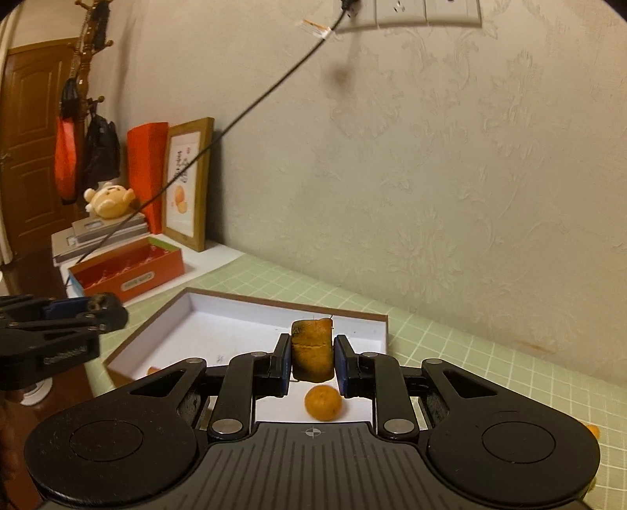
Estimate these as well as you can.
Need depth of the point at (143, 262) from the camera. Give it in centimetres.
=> Maybe 66.5 centimetres.
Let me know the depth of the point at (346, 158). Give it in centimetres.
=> 49.2 centimetres.
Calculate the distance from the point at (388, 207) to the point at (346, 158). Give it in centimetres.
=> I'd say 11.5 centimetres.
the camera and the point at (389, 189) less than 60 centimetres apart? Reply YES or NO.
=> YES
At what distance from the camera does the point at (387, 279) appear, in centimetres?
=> I'd estimate 52.3 centimetres.
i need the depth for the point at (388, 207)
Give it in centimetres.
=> 47.6 centimetres.
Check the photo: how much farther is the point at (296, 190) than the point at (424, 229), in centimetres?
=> Looks like 13.5 centimetres.
